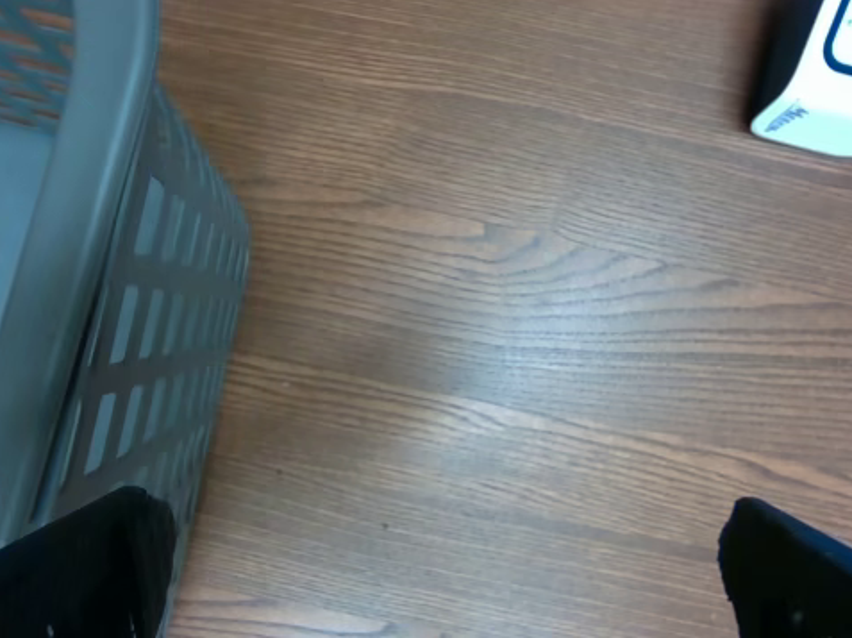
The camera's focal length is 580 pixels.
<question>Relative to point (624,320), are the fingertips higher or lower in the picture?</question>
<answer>Lower.</answer>
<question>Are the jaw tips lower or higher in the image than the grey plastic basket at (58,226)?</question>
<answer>Lower.</answer>
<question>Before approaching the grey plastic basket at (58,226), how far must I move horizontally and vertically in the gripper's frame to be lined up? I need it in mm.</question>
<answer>Left 76 millimeters / up 38 millimeters.</answer>
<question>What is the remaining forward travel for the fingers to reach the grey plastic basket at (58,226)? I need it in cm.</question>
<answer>Around 4.1 centimeters.</answer>
